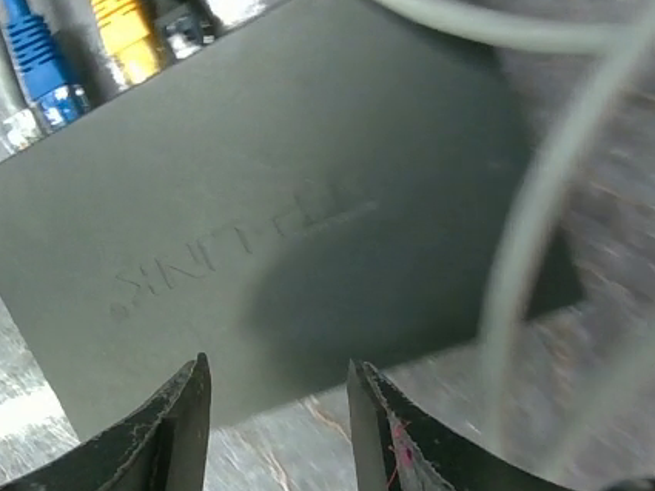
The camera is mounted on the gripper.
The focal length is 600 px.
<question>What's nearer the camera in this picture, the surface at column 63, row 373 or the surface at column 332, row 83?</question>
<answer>The surface at column 332, row 83</answer>
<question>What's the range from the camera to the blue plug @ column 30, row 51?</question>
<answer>17.3 cm</answer>
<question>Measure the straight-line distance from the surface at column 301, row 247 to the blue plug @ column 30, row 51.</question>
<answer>9.7 cm</answer>
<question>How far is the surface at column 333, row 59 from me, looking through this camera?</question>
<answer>15.3 cm</answer>
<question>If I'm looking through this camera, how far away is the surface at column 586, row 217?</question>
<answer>17.5 cm</answer>
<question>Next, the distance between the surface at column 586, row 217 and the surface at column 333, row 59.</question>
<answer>8.4 cm</answer>
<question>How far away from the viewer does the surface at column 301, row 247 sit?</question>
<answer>16.4 cm</answer>
